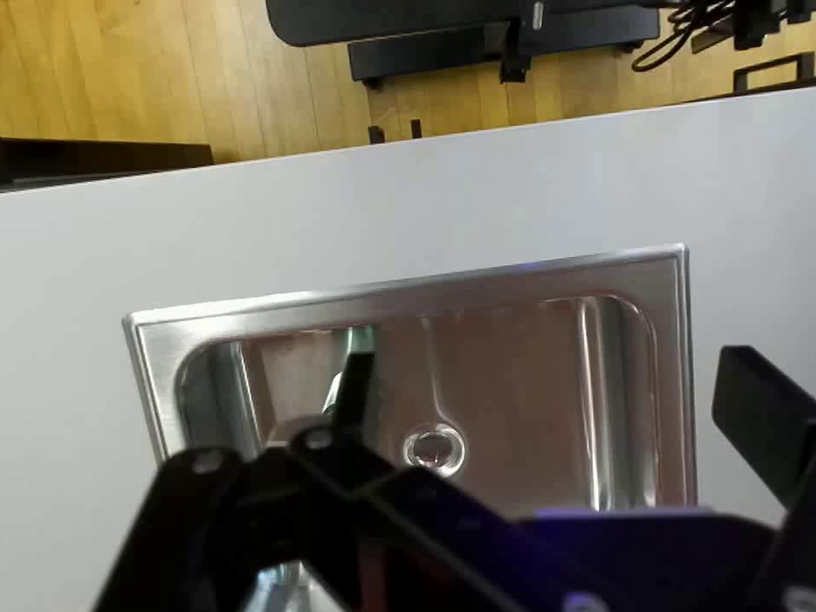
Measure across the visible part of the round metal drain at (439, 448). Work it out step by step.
Real size ≈ 6.6 cm
Edge pixels: (407, 437), (464, 457)
Size in the image = √((464 − 407)² + (457 − 437)²) = 60 px
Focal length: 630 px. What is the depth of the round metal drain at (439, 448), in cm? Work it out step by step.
Distance = focal length × real size ÷ size in the image = 630 × 6.6 ÷ 60 = 69.3 cm
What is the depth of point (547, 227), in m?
0.522
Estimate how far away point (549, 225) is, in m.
0.521
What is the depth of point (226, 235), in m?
0.510
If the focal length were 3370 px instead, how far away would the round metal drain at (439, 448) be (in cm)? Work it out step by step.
Distance = focal length × real size ÷ size in the image = 3370 × 6.6 ÷ 60 = 370.7 cm
